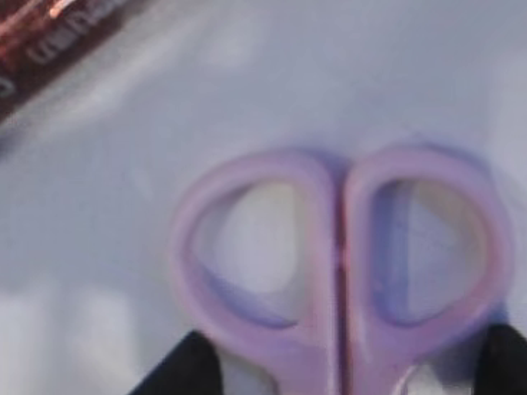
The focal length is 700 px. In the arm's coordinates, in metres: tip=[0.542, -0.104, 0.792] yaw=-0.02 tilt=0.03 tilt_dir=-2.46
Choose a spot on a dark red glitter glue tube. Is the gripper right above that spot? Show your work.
Dark red glitter glue tube: pixel (50, 19)
Going straight down, the gripper lands at: (346, 347)
Offset right in the picture ≈ -0.037 m
Offset up in the picture ≈ 0.056 m
Picture right, in the arm's axes = (cos(yaw), sin(yaw)) = (cos(-0.02), sin(-0.02)) = (1.000, -0.020)
Picture up, in the arm's axes = (-sin(yaw), cos(yaw)) = (0.020, 1.000)
Move = offset right × picture right + offset up × picture up = -0.037 × (1.000, -0.020) + 0.056 × (0.020, 1.000) = (-0.036, 0.057) m
Target = tip + move = (0.542, -0.104) + (-0.036, 0.057) = (0.506, -0.047) m
Length of the move = √((-0.036)² + 0.057²) = 0.067 m
Lined up (within 0.02 m)? 0.067 ≥ 0.02, so no
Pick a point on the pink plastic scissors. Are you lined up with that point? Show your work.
Pink plastic scissors: pixel (343, 299)
Going straight down, the gripper lands at: (346, 347)
Offset right in the picture ≈ 0.000 m
Offset up in the picture ≈ 0.012 m
Picture right, in the arm's axes = (cos(yaw), sin(yaw)) = (cos(-0.02), sin(-0.02)) = (1.000, -0.020)
Picture up, in the arm's axes = (-sin(yaw), cos(yaw)) = (0.020, 1.000)
Move = offset right × picture right + offset up × picture up = 0.000 × (1.000, -0.020) + 0.012 × (0.020, 1.000) = (0.000, 0.012) m
Target = tip + move = (0.542, -0.104) + (0.000, 0.012) = (0.542, -0.092) m
Length of the move = √(0.000² + 0.012²) = 0.012 m
Lined up (within 0.02 m)? 0.012 < 0.02, so yes
